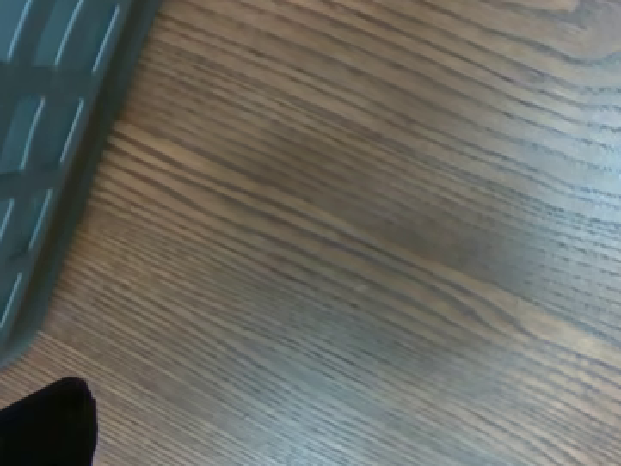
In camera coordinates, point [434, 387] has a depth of 0.25 m.
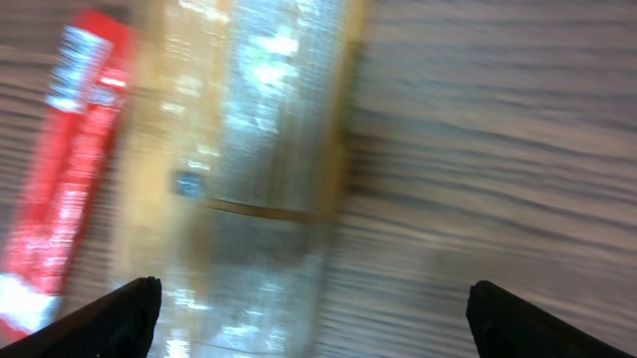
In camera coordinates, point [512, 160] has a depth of 0.12 m.
